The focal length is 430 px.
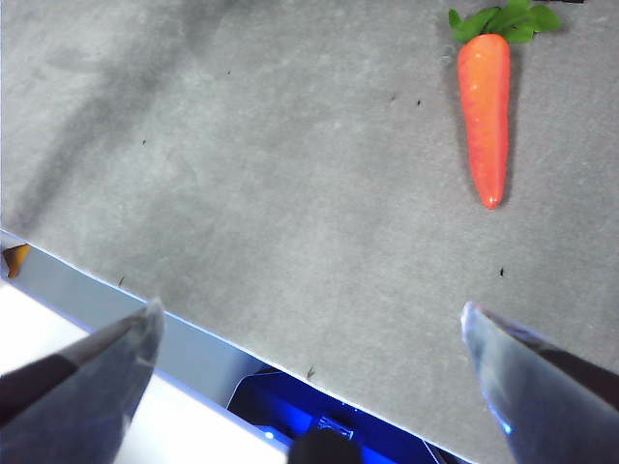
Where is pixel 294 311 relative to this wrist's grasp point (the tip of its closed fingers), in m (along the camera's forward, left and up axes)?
(0.228, 0.019, -0.042)

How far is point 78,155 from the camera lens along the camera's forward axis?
515mm

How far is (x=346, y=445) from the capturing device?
0.286 feet

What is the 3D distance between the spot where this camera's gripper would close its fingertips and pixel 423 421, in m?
0.21

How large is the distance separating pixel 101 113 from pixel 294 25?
0.836 ft

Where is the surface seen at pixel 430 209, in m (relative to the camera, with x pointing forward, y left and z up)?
(0.350, -0.091, 0.017)

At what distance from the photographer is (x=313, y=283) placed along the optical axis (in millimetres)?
364

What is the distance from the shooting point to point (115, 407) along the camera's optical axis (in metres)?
0.10

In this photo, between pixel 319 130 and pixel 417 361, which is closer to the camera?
pixel 417 361

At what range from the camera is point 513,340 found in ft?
0.35

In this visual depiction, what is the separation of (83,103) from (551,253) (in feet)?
1.77

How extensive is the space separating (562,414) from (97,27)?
679 millimetres

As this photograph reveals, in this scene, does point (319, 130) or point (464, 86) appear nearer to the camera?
point (464, 86)

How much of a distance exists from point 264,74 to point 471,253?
0.918 ft

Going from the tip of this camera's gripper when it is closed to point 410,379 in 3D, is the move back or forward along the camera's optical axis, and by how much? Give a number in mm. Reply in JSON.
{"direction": "forward", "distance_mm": 181}

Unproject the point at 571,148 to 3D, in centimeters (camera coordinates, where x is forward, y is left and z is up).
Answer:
(32.8, -19.0, 6.2)

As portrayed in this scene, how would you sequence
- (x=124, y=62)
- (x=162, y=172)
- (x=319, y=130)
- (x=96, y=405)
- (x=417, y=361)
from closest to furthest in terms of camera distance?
(x=96, y=405) → (x=417, y=361) → (x=319, y=130) → (x=162, y=172) → (x=124, y=62)

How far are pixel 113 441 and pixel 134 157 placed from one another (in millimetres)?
429

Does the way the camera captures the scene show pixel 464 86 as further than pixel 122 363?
Yes

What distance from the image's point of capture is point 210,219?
1.376 feet

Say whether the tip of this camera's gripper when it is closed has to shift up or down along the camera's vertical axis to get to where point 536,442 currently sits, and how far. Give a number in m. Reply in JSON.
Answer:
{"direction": "down", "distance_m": 0.022}

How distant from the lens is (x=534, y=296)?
30.5 centimetres

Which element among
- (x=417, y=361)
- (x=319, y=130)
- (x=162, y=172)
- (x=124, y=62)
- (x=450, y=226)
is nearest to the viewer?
(x=417, y=361)

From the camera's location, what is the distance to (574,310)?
0.29m

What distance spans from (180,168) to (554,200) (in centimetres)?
34.6

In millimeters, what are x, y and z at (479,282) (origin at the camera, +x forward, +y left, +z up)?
(320, -118, -38)

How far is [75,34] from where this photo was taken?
1.963ft
